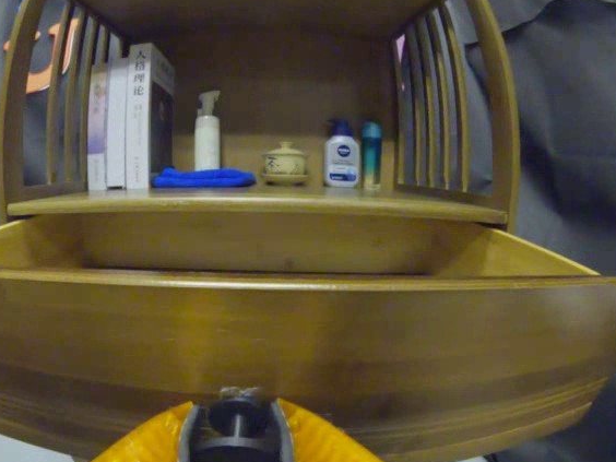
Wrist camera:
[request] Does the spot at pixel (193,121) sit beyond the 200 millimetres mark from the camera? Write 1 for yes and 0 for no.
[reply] 1
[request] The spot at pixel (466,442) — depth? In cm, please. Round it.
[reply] ~17 centimetres
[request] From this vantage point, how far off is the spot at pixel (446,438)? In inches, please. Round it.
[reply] ~6 inches
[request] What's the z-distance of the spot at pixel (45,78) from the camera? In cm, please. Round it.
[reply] ~74 centimetres
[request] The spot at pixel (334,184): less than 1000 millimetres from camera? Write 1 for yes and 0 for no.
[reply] 1
